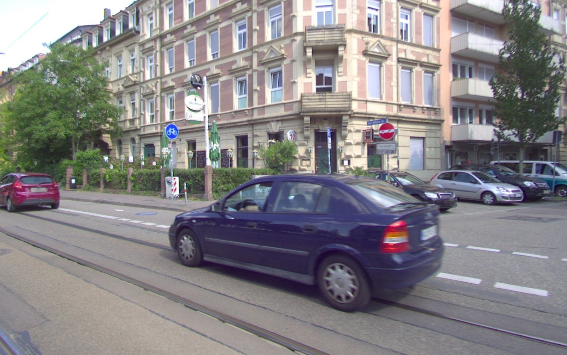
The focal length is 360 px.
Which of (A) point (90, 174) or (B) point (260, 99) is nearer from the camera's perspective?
(B) point (260, 99)

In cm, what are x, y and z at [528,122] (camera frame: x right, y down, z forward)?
(1240, -277, 1902)

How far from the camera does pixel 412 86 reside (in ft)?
72.7

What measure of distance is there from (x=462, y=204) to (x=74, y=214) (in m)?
11.6

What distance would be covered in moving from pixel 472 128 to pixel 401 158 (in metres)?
5.39

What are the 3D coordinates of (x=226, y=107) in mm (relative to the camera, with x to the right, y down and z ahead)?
(-3819, -4530, 23323)

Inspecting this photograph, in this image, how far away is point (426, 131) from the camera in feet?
75.1

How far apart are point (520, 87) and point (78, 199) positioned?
77.4ft

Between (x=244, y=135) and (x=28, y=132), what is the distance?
56.6ft

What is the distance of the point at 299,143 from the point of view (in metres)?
19.7

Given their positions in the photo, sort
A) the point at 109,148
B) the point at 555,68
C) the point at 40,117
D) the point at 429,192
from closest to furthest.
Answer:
the point at 429,192 < the point at 555,68 < the point at 40,117 < the point at 109,148

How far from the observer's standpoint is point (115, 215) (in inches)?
427

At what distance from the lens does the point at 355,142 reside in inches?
770

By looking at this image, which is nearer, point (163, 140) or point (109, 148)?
point (163, 140)

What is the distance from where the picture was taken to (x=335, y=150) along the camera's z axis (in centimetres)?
1988

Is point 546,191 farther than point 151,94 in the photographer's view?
No

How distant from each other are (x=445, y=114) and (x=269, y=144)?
11.7m

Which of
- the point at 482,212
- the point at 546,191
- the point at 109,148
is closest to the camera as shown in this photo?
the point at 482,212

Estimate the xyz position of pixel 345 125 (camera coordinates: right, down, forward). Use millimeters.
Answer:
(3257, -2670, 19069)

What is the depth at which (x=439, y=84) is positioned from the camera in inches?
921

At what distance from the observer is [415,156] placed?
22618mm

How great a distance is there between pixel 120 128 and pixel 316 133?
19009 mm

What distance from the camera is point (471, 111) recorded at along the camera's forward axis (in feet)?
83.3
